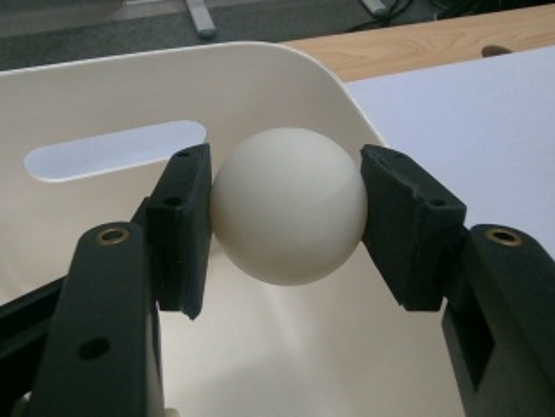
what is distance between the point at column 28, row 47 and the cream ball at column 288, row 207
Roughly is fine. 1.62 m
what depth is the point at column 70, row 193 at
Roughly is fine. 0.18 m
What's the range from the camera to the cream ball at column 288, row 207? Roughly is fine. 0.10 m
